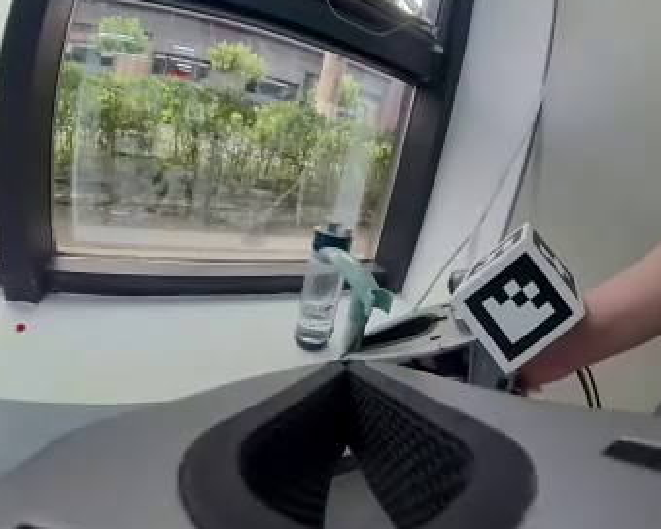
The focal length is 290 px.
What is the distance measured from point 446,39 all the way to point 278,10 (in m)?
0.458

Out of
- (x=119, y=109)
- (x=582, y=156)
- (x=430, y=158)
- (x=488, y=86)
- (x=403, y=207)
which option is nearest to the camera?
(x=582, y=156)

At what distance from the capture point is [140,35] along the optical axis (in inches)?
17.72

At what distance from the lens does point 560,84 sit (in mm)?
429

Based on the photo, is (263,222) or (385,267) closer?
(263,222)

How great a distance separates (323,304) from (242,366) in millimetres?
181

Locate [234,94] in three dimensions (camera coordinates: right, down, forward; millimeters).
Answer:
(-232, -397, 603)

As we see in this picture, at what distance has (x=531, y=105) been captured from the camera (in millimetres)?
492

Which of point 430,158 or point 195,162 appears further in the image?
point 430,158

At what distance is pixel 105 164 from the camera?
543mm

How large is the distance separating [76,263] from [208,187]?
0.352 m

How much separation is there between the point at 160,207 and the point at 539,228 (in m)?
0.851

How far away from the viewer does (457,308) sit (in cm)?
18.6

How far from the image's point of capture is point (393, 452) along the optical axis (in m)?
0.079

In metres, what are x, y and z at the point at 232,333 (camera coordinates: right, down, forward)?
(-0.191, 0.138, 0.562)

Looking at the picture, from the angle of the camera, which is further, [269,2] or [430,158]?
[430,158]

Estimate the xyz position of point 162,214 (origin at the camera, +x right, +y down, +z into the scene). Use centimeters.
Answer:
(-41.2, -11.3, 65.6)

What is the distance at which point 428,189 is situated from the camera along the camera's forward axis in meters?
0.764

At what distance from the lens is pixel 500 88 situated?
549mm

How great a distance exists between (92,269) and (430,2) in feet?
3.544

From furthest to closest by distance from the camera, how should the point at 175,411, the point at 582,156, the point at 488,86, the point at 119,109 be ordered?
the point at 488,86
the point at 119,109
the point at 582,156
the point at 175,411

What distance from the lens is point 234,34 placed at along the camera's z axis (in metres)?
0.531

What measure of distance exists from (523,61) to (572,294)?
2.094 ft
